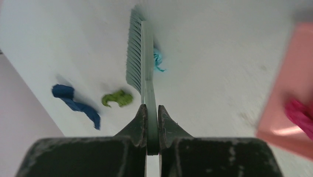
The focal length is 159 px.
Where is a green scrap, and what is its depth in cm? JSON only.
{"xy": [117, 98], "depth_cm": 29.7}
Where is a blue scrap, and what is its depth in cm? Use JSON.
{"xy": [76, 105], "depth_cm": 35.8}
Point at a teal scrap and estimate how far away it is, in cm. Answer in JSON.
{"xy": [158, 60], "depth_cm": 23.8}
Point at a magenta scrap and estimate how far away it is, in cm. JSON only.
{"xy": [301, 114], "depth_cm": 17.9}
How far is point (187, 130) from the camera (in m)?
0.269
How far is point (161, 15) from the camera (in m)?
0.212
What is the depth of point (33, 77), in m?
0.437
